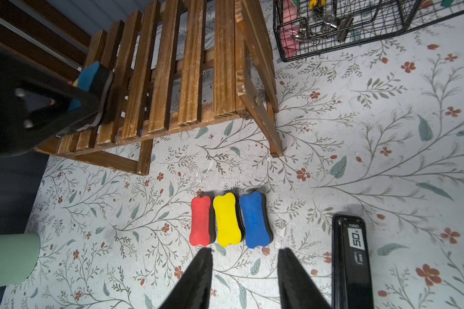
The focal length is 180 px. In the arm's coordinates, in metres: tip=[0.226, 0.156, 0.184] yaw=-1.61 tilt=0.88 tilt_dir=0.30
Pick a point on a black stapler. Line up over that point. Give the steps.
Black stapler: at (352, 264)
Where the gripper would land: (293, 237)
Gap right in the image ~ 0.065 m
Gap up in the image ~ -0.019 m
Image right, in the arm's axes = (cos(yaw), sin(yaw)) = (cos(-1.61), sin(-1.61)) = (-0.039, -0.999)
Image up, in the arm's axes = (-sin(yaw), cos(yaw)) = (0.999, -0.039)
Move = gap right * image right + gap up * image up = 0.065 * (-0.039, -0.999) + (-0.019) * (0.999, -0.039) = (-0.022, -0.064) m
New position = tip + move = (0.226, 0.156) + (-0.022, -0.064) = (0.204, 0.092) m
Length of the move = sqrt((-0.022)**2 + (-0.064)**2) = 0.068 m
Lined up before moving (within 0.02 m)? 0.068 >= 0.02, so no
